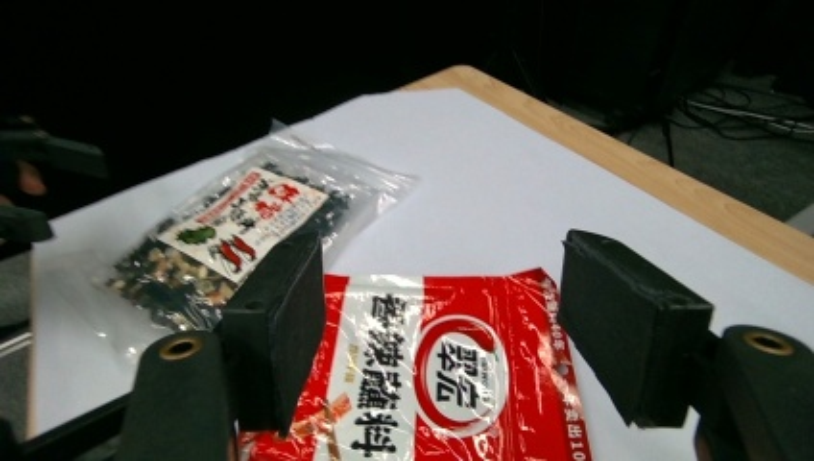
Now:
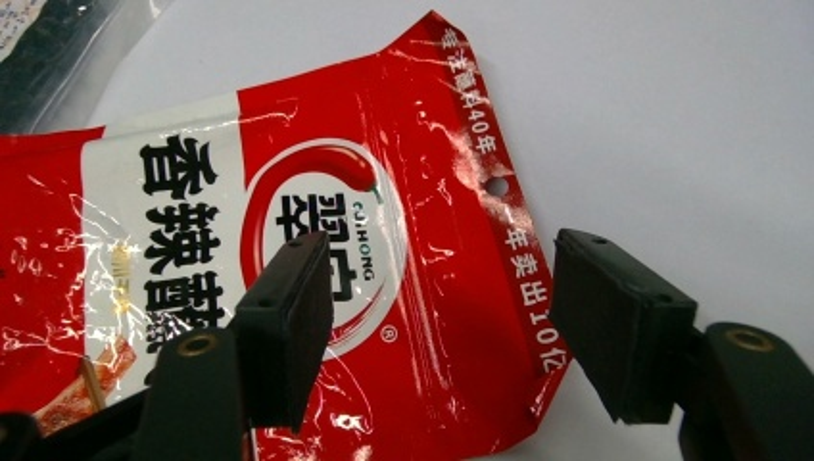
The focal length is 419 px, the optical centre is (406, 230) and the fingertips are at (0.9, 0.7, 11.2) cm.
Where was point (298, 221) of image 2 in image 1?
[450, 358]
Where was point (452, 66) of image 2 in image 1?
[545, 297]
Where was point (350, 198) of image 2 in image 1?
[480, 354]
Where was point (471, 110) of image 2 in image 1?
[553, 324]
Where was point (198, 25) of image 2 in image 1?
[402, 230]
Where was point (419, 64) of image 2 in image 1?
[527, 290]
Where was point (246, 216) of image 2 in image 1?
[420, 347]
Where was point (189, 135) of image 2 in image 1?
[397, 295]
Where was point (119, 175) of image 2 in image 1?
[357, 307]
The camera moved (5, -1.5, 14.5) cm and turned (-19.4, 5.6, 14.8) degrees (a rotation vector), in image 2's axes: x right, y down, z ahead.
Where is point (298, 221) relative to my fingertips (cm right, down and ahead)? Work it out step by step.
Same point in image 1: (450, 358)
Lens distortion: small
Corrected for the turn = (450, 358) rotated by (19.4, -5.6, -14.8) degrees = (420, 204)
Shift in x = 420 - 298 = 122 px
Pixels from centre = 420 - 406 = 14 px
Depth = (focal length * move right - pixels from centre * move ahead) / shift = (419 * 5 - 14 * 14.5) / 122 = (2095 - 203) / 122 = 1892 / 122 = 15.5 cm
Right of the camera = (x - centre x) * depth / focal length = (298 - 406) * 15.5 / 419 = -4.0 cm
Down from the camera = (y - centre y) * depth / focal length = (221 - 230) * 15.5 / 419 = -0.3 cm
Offset = (right, down, depth) - fingertips = (-4.0, -0.3, 15.5) - (0.9, 0.7, 11.2) = (-4.9, -1.0, 4.3) cm
Between the fingers? no
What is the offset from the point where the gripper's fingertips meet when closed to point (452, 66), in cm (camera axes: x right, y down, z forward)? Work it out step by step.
Same point in image 1: (545, 297)
Lens distortion: small
Corrected for the turn = (545, 297) rotated by (19.4, -5.6, -14.8) degrees = (497, 123)
Shift in y = 123 - 66 = 57 px
Pixels from centre = 123 - 230 = -107 px
Depth = (focal length * move down - pixels from centre * move ahead) / shift = (419 * (-1.5) - (-107) * 14.5) / 57 = (-628.5 - (-1551.5)) / 57 = 923 / 57 = 16.2 cm
Right of the camera = (x - centre x) * depth / focal length = (452 - 406) * 16.2 / 419 = 1.8 cm
Down from the camera = (y - centre y) * depth / focal length = (66 - 230) * 16.2 / 419 = -6.3 cm
Offset = (right, down, depth) - fingertips = (1.8, -6.3, 16.2) - (0.9, 0.7, 11.2) = (0.9, -7.0, 5.0) cm
Between the fingers? no
